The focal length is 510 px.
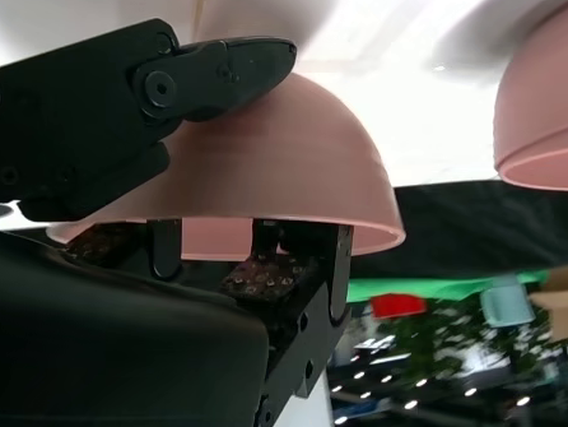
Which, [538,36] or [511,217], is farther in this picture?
[511,217]

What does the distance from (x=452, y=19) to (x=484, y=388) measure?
17.801ft

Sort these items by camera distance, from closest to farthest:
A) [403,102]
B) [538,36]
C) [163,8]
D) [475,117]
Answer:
[163,8] → [538,36] → [403,102] → [475,117]

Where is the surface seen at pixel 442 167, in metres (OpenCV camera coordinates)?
(0.164, -0.048, 0.523)

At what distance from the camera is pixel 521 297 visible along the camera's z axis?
0.96 metres

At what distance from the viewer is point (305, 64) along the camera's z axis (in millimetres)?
250

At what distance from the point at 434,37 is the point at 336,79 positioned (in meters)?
0.06

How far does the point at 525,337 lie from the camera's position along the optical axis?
3830 millimetres

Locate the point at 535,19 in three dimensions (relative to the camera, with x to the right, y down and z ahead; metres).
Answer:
(0.122, -0.094, 0.240)

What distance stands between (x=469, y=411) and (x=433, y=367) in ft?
5.16

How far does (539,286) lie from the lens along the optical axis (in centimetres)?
202.3

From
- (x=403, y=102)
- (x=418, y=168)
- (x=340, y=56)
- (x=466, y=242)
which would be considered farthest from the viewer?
(x=466, y=242)

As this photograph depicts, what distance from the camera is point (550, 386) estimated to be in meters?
4.66

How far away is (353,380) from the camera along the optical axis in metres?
5.00

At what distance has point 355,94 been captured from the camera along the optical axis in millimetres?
300

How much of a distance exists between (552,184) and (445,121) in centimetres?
13.5

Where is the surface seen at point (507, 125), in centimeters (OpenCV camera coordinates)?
(9.5, -3.8, 21.4)

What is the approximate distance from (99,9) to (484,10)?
0.545 feet

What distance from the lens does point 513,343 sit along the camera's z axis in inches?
150.90

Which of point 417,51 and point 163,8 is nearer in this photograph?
point 163,8

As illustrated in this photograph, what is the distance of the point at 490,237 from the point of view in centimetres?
92.6

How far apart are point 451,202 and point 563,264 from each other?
24.8 centimetres
